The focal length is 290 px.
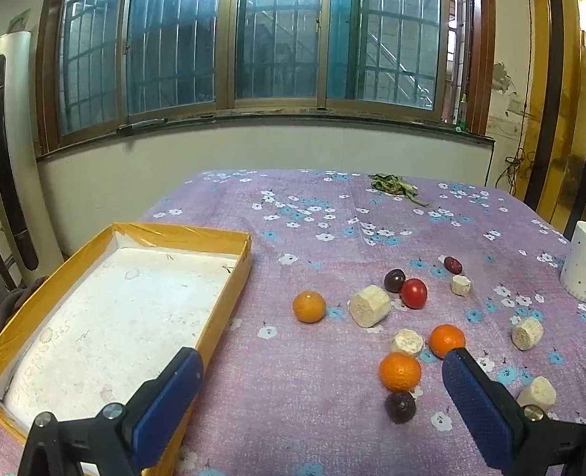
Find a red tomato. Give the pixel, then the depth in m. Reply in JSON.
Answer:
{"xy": [414, 293], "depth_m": 0.281}

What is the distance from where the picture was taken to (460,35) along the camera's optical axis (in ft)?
3.60

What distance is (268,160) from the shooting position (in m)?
1.35

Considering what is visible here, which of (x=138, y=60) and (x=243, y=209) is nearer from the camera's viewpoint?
(x=243, y=209)

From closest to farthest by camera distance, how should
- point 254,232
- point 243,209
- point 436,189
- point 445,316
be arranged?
point 445,316 < point 254,232 < point 243,209 < point 436,189

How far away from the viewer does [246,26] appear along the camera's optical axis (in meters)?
1.21

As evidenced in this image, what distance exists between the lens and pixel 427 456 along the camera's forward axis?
0.477ft

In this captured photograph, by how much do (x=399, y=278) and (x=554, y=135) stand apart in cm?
145.0

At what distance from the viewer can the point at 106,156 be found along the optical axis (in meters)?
1.35

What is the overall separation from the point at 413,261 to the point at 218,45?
4.736ft

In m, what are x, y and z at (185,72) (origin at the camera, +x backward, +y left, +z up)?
(-1.374, 0.622, 0.945)

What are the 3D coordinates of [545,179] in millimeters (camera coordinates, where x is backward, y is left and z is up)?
(-1041, -1270, 345)

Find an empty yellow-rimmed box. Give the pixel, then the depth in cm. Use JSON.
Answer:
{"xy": [232, 290], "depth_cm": 28.4}

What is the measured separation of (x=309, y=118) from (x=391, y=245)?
3.375 feet

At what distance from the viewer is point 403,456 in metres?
0.15

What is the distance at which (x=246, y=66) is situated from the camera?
4.283ft

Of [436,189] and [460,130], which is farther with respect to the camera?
[460,130]

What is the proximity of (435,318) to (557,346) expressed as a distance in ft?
0.55

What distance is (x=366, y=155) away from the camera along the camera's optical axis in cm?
131.2
